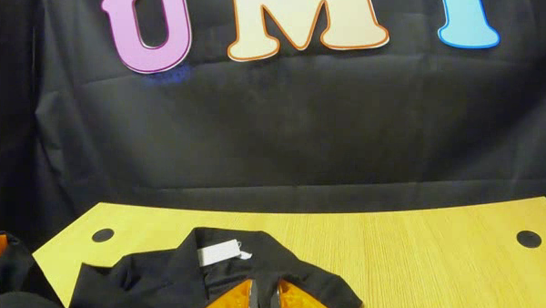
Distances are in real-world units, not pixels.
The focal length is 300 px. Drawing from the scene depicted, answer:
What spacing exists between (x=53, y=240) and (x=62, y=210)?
1.236ft

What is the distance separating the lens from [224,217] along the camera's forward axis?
1.952 feet

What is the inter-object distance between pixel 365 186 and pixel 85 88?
2.816ft

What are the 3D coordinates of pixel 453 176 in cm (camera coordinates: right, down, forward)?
(46.6, 5.4, 67.2)

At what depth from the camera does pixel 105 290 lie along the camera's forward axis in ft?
1.140

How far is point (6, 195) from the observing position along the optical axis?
0.637 meters

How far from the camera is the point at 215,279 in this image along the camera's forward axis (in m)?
0.398

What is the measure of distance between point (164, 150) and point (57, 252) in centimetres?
41.6

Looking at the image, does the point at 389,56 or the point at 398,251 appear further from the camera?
the point at 389,56

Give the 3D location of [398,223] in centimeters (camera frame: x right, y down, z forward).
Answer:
(22.6, 13.6, 49.3)

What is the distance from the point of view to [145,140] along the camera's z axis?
2.555 ft

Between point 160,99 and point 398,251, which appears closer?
point 398,251

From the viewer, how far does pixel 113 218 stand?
24.49 inches

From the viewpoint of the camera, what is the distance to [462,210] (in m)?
0.488

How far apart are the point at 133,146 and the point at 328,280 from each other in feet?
2.213

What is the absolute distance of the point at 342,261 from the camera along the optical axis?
41.9 cm

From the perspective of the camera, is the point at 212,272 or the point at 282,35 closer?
the point at 212,272

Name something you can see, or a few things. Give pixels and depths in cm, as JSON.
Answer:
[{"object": "yellow wooden table", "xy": [481, 306], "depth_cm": 26.8}, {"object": "small white tag", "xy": [219, 251], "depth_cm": 46.2}]
